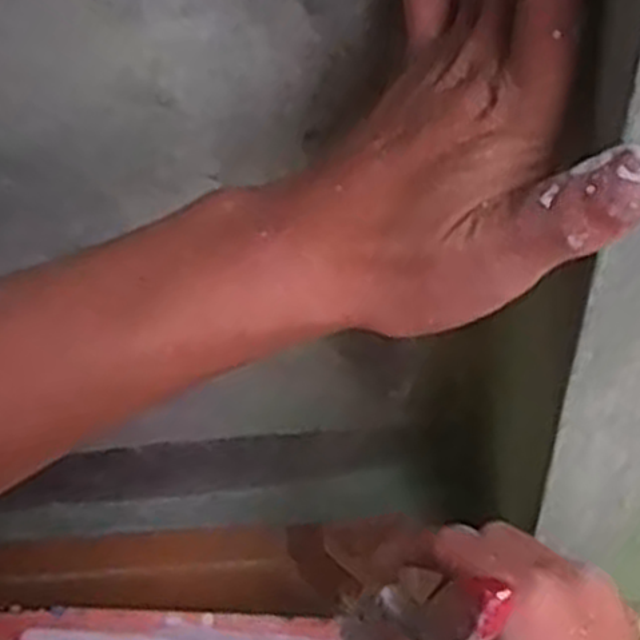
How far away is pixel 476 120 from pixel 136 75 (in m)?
0.164

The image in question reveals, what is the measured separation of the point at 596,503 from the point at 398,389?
194 millimetres

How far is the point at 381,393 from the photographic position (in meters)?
0.631

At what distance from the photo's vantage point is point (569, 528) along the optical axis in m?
0.469

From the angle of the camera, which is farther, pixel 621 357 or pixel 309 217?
pixel 621 357

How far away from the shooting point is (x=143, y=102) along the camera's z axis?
1.401ft

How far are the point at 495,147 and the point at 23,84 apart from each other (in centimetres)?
20.8

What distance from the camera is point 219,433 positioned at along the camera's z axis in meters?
0.660

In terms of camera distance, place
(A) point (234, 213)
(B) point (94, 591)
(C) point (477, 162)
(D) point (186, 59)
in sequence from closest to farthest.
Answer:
1. (C) point (477, 162)
2. (A) point (234, 213)
3. (D) point (186, 59)
4. (B) point (94, 591)

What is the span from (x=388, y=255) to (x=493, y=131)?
0.046 meters

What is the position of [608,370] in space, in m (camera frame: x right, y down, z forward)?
(0.099, 0.017, 0.353)

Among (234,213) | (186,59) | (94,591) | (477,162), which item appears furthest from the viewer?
(94,591)

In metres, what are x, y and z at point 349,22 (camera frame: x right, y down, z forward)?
(0.012, -0.109, 0.395)

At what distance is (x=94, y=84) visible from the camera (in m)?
0.420

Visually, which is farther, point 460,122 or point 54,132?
point 54,132

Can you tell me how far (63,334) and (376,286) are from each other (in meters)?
0.088

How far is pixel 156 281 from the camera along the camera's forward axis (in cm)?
31.3

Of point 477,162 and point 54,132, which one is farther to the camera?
point 54,132

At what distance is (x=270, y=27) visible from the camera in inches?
15.58

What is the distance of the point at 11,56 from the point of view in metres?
0.408

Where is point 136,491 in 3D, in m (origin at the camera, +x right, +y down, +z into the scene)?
(-0.121, 0.115, 0.720)

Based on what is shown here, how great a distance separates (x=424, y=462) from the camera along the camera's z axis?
0.679 meters

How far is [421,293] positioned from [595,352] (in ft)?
0.248
